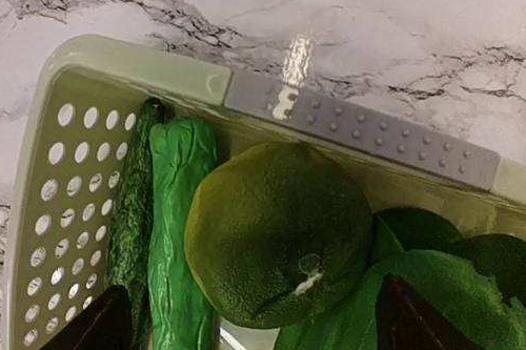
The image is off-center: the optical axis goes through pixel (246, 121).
Operator: What move, in cm along the camera axes (x right, y down, z forward), would bring the gripper's fingertips exactly to the cucumber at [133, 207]?
Robot: (-5.4, -1.2, 6.5)
